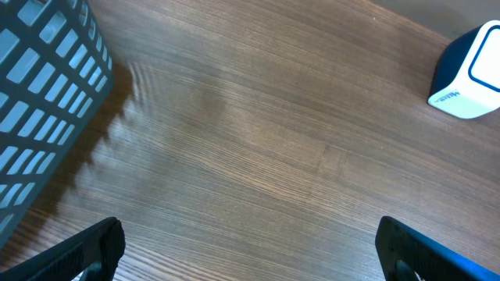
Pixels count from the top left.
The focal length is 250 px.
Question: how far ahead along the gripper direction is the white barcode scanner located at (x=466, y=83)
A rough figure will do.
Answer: 30 cm.

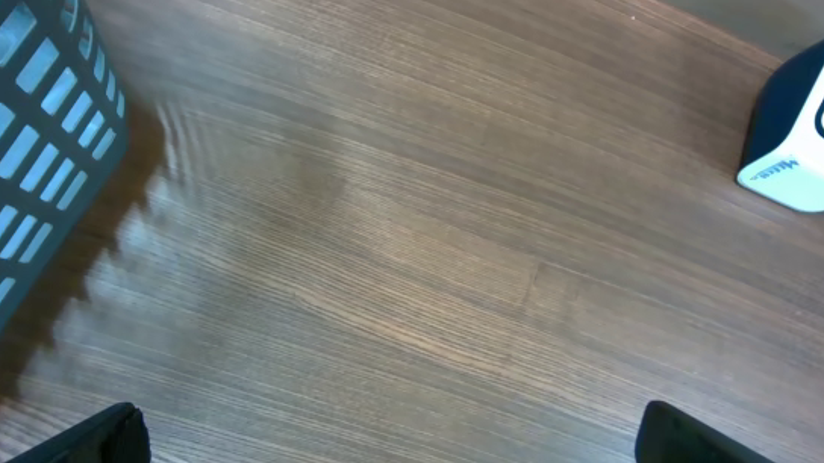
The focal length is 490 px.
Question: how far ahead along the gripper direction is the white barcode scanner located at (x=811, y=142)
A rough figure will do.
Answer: 30 cm.

